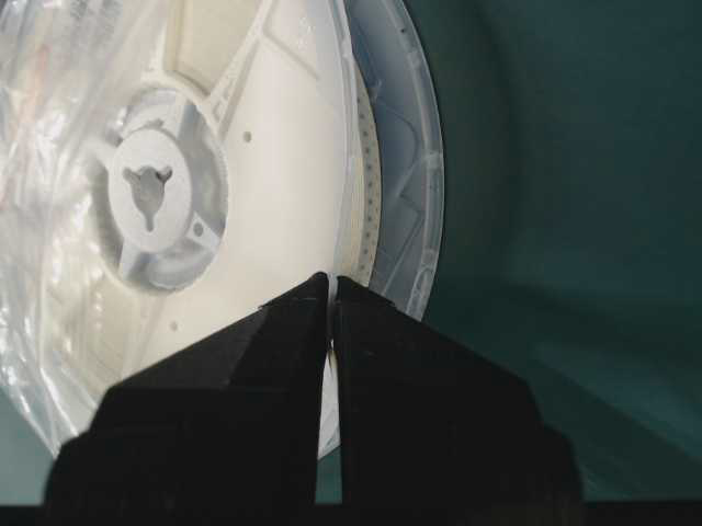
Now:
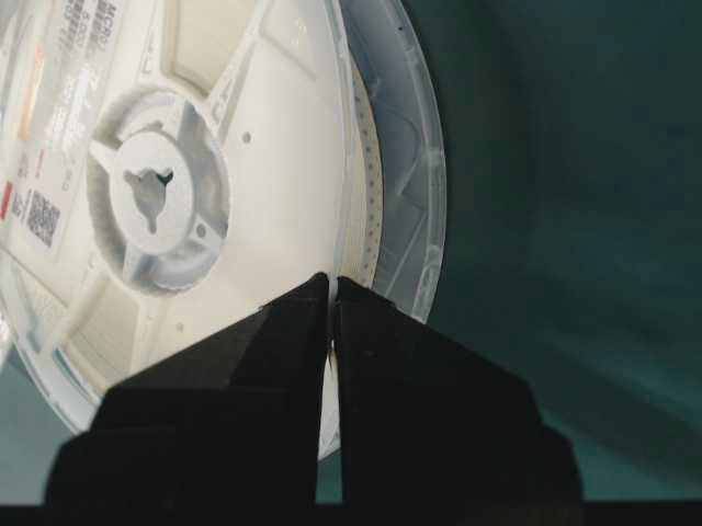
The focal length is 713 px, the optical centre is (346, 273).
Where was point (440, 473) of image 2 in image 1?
on the gripper
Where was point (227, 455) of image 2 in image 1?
on the gripper
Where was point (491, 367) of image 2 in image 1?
on the gripper
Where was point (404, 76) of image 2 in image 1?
moved
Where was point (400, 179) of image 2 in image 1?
moved
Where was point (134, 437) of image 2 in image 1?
on the gripper
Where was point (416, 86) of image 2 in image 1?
moved
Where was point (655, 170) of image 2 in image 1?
out of view
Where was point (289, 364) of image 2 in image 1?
on the gripper
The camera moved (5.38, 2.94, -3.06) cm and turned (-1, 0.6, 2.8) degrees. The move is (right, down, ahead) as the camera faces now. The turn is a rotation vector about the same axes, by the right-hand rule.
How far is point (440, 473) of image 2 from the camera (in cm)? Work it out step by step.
Same point in image 1: it moves with the camera, so can't triangulate
Depth ~ 7.6 cm
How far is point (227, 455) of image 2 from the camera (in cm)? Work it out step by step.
Same point in image 1: it moves with the camera, so can't triangulate
Depth ~ 8.1 cm
